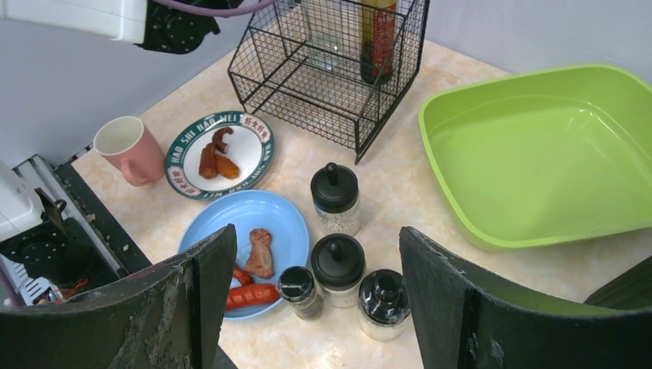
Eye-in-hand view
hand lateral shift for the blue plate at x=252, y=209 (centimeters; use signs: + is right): -11.4
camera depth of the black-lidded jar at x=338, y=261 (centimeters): 37.1
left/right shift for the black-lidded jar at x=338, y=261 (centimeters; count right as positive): +1.8
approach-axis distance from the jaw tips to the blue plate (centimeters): 23.8
